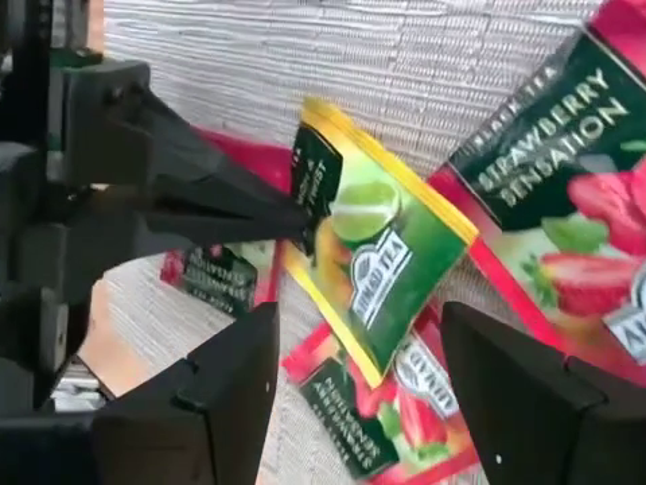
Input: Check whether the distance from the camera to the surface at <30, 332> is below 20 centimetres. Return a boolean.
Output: True
